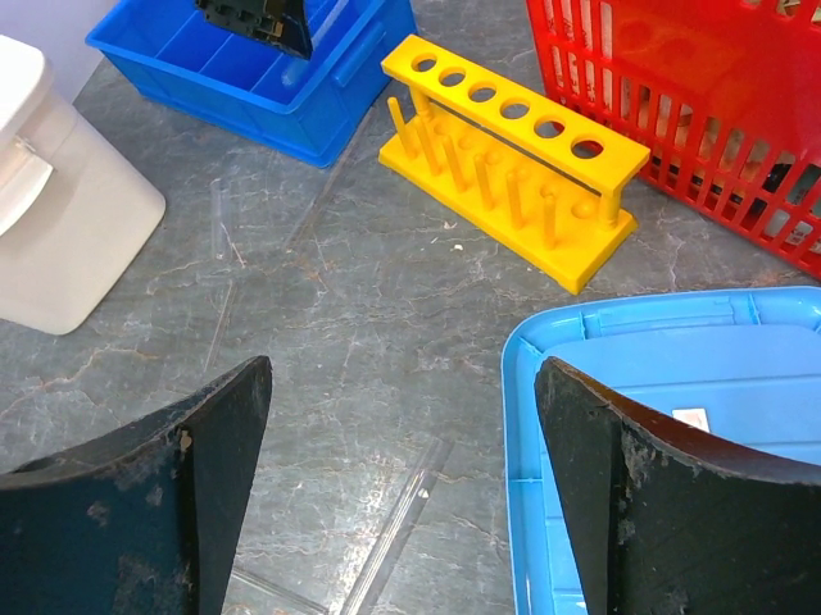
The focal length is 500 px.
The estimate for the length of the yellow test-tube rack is 9.6in.
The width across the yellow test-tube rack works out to 4.5in.
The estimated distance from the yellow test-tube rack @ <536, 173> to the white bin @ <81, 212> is 16.3in.
